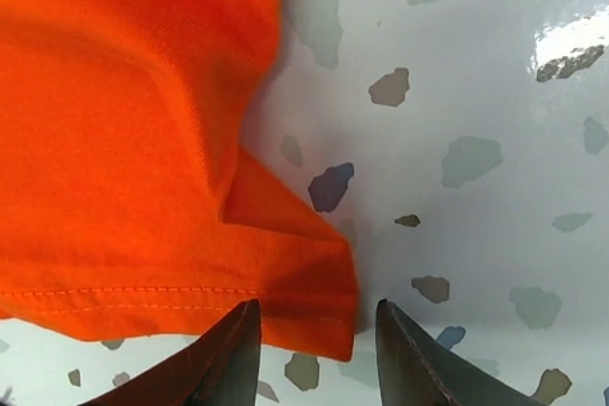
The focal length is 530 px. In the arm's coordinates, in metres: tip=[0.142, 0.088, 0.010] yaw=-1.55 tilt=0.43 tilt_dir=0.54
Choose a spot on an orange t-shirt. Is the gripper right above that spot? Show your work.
Orange t-shirt: at (75, 66)
Going straight down, the gripper lands at: (317, 314)
Gap right in the picture ≈ -0.059 m
Gap up in the picture ≈ 0.066 m
Picture right, in the arm's axes = (cos(yaw), sin(yaw)) = (cos(-1.55), sin(-1.55)) = (0.021, -1.000)
Picture up, in the arm's axes = (-sin(yaw), cos(yaw)) = (1.000, 0.021)
Move = gap right × picture right + gap up × picture up = -0.059 × (0.021, -1.000) + 0.066 × (1.000, 0.021) = (0.065, 0.060) m
Goal = tip + move = (0.142, 0.088) + (0.065, 0.060) = (0.207, 0.148) m
Length of the move = √(0.065² + 0.060²) = 0.088 m
Lined up (within 0.02 m)? 0.088 ≥ 0.02, so no
